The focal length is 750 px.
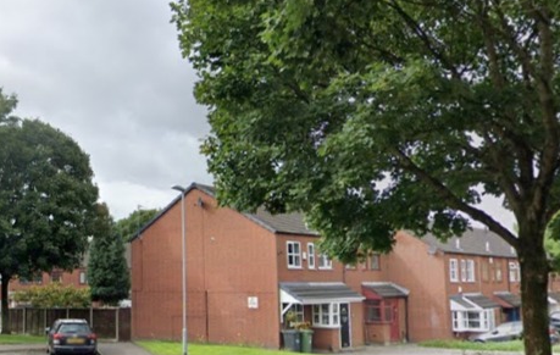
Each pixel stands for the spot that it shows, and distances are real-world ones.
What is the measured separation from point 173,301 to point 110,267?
18.8 metres

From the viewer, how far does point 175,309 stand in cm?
4050

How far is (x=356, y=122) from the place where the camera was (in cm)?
1046

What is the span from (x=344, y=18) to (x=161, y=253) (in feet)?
116

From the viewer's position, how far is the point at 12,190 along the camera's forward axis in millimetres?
41053

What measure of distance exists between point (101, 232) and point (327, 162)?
3767cm

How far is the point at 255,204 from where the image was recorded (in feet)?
44.7

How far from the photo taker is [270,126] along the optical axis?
485 inches

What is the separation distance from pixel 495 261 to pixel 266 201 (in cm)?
4476

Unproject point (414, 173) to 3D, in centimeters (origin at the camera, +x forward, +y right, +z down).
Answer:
(1298, 231, -7)

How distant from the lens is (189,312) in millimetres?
39577

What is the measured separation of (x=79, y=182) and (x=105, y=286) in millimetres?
16709

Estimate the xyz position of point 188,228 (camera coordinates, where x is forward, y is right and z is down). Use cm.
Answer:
(4040, -484, 268)

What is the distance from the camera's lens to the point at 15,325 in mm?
47876

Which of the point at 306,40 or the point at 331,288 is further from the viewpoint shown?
the point at 331,288

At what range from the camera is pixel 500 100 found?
11467 millimetres

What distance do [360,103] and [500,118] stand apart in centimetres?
246

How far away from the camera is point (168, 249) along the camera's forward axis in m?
41.5

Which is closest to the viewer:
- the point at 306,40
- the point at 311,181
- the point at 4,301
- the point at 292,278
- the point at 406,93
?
the point at 306,40

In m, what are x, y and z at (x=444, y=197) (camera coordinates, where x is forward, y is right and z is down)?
(13.14, 2.87, 0.33)

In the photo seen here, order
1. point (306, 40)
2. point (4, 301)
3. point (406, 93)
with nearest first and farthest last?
point (306, 40)
point (406, 93)
point (4, 301)

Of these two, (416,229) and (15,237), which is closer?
(416,229)

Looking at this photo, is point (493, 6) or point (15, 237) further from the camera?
point (15, 237)
